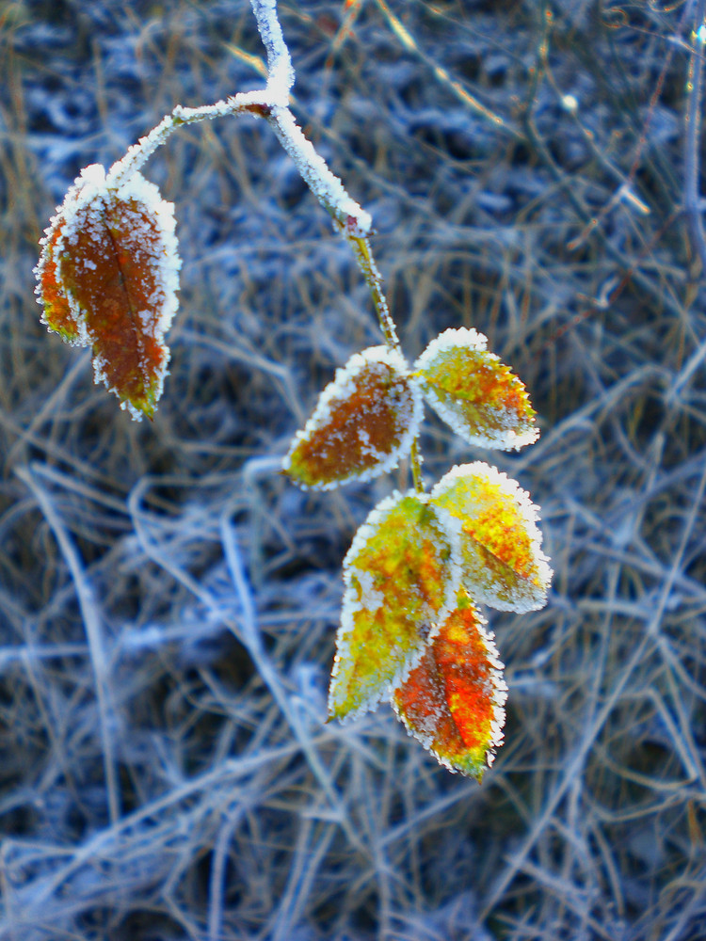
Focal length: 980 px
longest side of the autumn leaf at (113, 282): 0.040 m
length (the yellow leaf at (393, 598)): 0.033 m
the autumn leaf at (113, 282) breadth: 0.022 m
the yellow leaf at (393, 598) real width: 0.015 m
